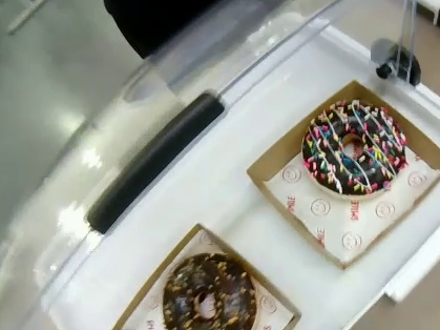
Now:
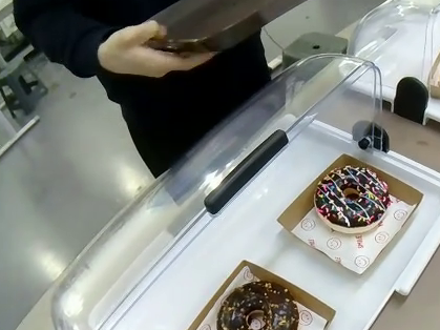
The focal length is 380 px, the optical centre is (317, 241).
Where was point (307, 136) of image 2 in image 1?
[315, 45]
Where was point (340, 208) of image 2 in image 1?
[333, 167]
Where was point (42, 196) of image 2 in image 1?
[53, 68]
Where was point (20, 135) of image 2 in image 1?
[38, 3]
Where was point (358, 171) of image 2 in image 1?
[368, 113]
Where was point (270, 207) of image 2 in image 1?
[246, 143]
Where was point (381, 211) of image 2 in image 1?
[389, 178]
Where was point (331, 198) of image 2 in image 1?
[322, 149]
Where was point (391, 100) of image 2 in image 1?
[434, 9]
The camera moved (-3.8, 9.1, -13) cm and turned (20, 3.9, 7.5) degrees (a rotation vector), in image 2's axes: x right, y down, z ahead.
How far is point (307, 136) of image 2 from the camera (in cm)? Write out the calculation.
Same point in image 1: (315, 45)
Lens distortion: too large to triangulate
Depth ≈ 56.6 cm
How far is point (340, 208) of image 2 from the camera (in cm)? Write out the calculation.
Same point in image 1: (333, 167)
Lens distortion: small
Without the rotation = (333, 167) rotated by (-20, -3.9, -7.5) degrees = (306, 301)
Parallax in y = 301 − 208 = 93 px
Pixels from centre = 301 − 241 = 60 px
Depth = (focal length × move down − pixels from centre × move ahead) ÷ parallax = (380 × 9.1 − 60 × (-13)) ÷ 93 = (3458 − (-780)) ÷ 93 = 4238 ÷ 93 = 45.6 cm
